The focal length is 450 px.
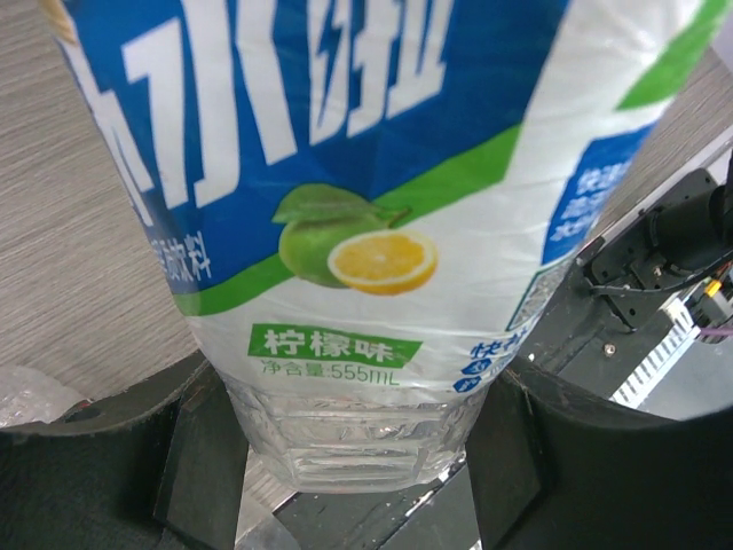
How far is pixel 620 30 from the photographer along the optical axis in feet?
0.142

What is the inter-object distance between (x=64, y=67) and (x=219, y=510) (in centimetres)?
33.5

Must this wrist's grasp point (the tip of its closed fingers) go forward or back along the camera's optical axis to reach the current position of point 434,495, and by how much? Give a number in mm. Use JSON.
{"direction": "forward", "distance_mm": 160}

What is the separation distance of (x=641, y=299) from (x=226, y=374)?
1.331ft

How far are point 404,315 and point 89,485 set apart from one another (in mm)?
48

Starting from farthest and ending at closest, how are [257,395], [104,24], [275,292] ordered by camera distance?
[257,395]
[275,292]
[104,24]

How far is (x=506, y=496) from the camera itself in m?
0.093

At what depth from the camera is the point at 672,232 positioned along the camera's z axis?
1.259 feet

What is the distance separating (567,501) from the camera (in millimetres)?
66

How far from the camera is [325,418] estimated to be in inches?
3.99

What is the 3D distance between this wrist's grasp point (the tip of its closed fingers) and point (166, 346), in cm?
18.6

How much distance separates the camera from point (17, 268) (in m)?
0.271

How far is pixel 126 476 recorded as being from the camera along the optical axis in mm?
64

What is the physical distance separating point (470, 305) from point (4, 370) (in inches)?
11.55

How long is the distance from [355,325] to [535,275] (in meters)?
0.029

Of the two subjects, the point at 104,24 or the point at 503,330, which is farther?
the point at 503,330

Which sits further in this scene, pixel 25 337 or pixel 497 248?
pixel 25 337

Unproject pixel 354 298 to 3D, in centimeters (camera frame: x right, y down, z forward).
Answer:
(-0.2, 0.3, 6.9)

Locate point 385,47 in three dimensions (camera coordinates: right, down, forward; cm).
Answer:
(0.2, -2.3, 4.5)

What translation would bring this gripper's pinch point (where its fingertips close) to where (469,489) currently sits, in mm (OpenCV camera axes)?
(75, 132, 166)

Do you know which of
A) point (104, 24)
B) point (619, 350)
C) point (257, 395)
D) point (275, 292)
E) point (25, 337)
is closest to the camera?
point (104, 24)

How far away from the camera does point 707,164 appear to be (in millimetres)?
474

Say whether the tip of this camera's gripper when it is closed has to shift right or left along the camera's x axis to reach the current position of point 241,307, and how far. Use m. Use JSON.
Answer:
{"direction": "left", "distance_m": 0.017}

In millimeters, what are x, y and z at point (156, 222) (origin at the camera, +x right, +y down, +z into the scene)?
(-30, -8, 64)

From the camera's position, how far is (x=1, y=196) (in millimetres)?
278

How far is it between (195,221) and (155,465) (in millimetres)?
41
